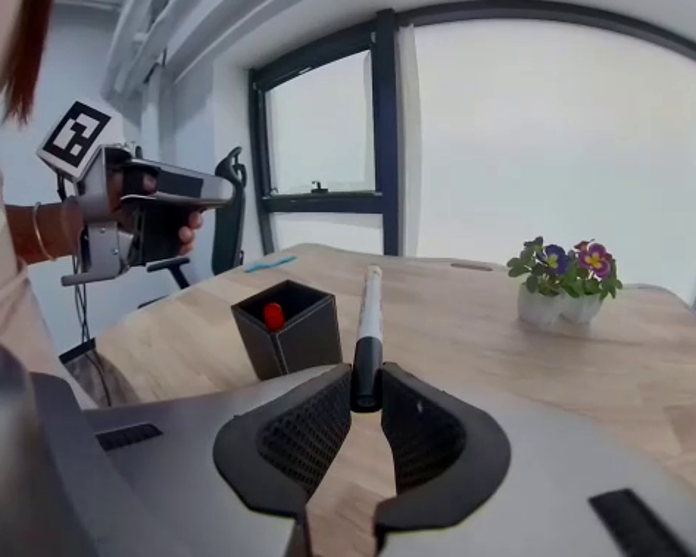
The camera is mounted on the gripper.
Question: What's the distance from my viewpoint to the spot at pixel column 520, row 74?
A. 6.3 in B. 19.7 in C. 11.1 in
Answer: B

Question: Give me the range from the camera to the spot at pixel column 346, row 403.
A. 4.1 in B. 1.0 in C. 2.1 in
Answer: A

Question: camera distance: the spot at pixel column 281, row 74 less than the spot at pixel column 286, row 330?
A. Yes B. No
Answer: B

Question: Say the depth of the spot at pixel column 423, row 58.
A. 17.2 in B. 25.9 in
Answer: B

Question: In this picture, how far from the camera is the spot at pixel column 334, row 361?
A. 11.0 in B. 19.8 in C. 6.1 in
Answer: A

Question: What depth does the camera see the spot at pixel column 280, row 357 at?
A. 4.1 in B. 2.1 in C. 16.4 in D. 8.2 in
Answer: D

